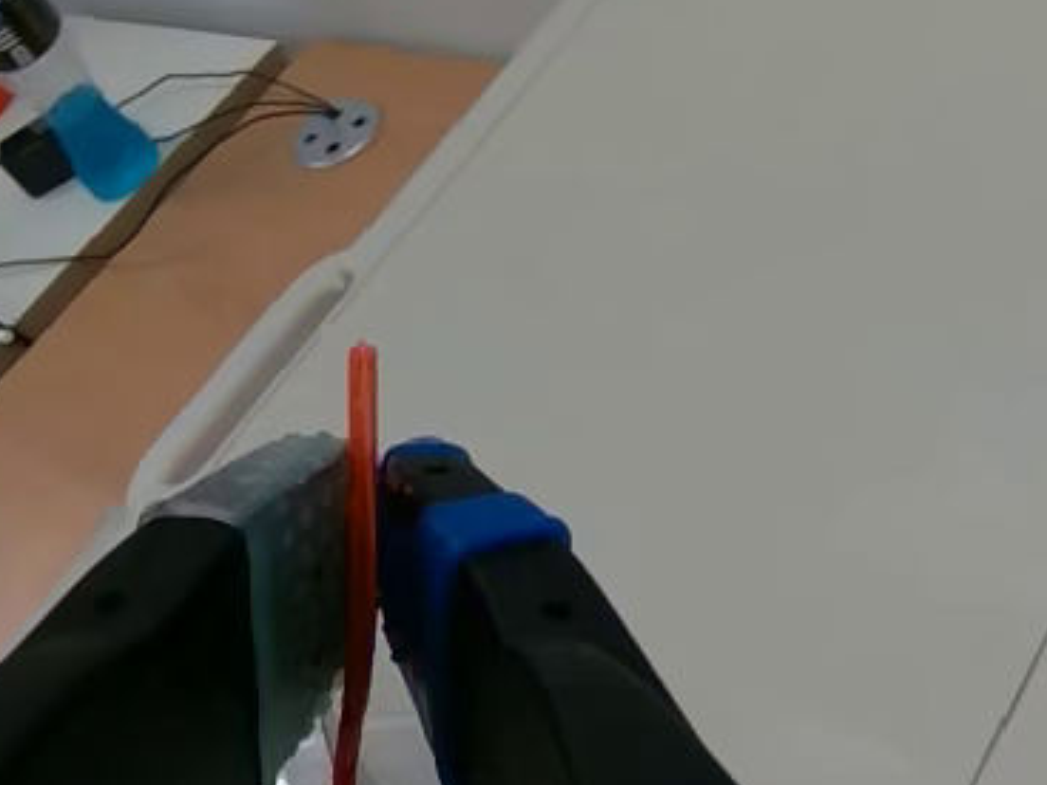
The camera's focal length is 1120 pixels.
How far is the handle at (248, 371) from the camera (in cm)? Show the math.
Actual size ≈ 12.0 cm
Edge pixels: (135, 510), (340, 259)
Size in the image = sqrt((340 - 135)^2 + (510 - 259)^2) = 324 px
Depth = focal length * actual size / size in the image = 1120 * 12.0 / 324 = 41.5 cm
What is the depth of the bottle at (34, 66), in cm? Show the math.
Actual size ≈ 5.4 cm
Edge pixels: (13, 84), (68, 39)
Size in the image = sqrt((68 - 13)^2 + (84 - 39)^2) = 71 px
Depth = focal length * actual size / size in the image = 1120 * 5.4 / 71 = 85.2 cm
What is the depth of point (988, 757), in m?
0.246
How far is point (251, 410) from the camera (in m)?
0.385
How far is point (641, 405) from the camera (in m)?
0.336
